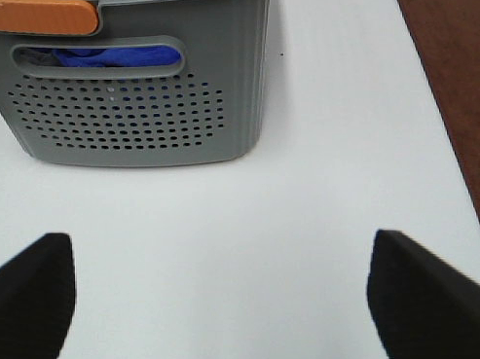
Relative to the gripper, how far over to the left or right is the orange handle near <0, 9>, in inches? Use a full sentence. The left/right displacement of the orange handle near <0, 9> relative to the tool tip is 5.3 in to the left.
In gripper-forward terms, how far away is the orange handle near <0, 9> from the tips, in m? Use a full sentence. Measured along the approach axis, the fingertips are short of the orange handle near <0, 9> by 0.213 m.
